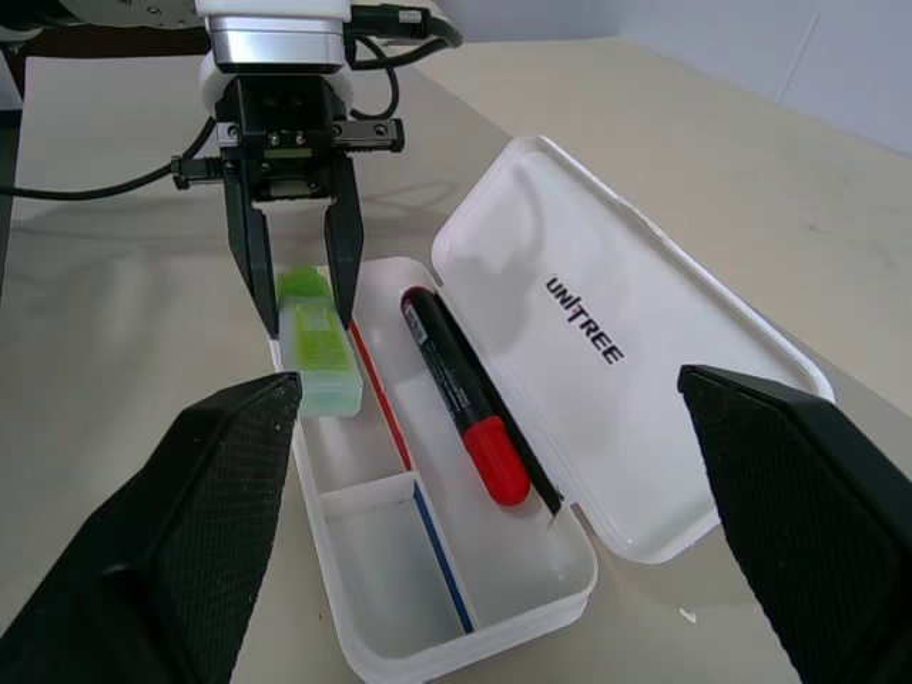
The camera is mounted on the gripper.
1. Viewed upside down, would the red marker @ (482, 431) look lower in the photo than the UNITREE logo?
Options: no | yes
no
2. To push the green marker @ (315, 345) toward the UNITREE logo, which side of the green marker @ (315, 345) does my hand go on, right or left, from the camera's view?
Options: right | left
left
3. Which is safer from a crop that removes the top part of the photo, the red marker @ (482, 431) or the UNITREE logo?
Options: the red marker | the UNITREE logo
the red marker
4. In a list sorted by increasing x-coordinate, would an object exactly at the image centre come after or before the green marker @ (315, 345)?
Options: before | after
after
